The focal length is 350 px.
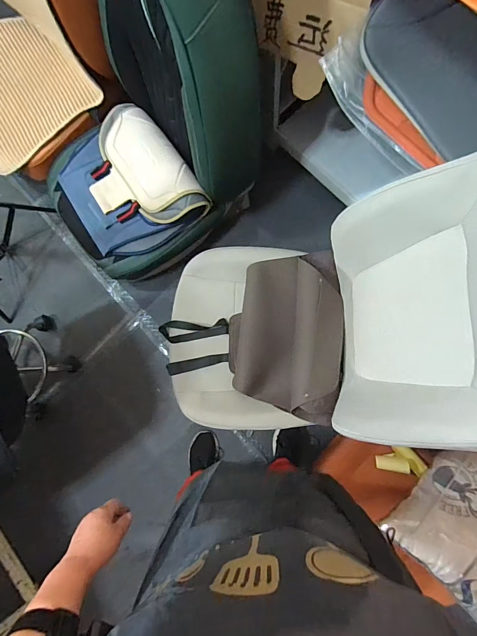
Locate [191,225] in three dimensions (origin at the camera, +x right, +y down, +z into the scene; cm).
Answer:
(-15.0, -29.3, 112.2)

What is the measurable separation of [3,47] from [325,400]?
5.099 feet

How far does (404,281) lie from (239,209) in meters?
0.691

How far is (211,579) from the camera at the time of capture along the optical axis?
268mm

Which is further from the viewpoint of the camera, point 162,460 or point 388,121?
point 162,460

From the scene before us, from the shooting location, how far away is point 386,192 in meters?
0.663

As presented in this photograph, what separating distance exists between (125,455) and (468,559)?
3.283 feet

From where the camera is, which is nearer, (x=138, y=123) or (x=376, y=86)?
(x=376, y=86)

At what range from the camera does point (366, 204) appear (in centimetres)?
70.6

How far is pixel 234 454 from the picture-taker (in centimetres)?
118.1

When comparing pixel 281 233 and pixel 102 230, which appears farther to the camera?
pixel 281 233

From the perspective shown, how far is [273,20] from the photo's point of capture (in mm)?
812

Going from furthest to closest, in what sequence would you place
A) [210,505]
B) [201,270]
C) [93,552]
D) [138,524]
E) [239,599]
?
[138,524]
[201,270]
[210,505]
[93,552]
[239,599]

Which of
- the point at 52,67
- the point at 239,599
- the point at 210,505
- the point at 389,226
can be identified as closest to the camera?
the point at 239,599

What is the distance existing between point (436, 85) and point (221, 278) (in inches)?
25.61

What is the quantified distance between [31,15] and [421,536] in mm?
1969

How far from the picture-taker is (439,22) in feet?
2.223

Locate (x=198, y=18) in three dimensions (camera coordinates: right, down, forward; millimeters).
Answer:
(-70, -532, 632)

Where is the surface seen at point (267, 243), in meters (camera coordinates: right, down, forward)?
(0.105, -0.273, 1.300)

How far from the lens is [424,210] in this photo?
630 mm

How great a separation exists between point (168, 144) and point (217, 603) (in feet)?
3.778

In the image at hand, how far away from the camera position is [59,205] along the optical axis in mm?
1191

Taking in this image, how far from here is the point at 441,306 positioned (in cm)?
62.6
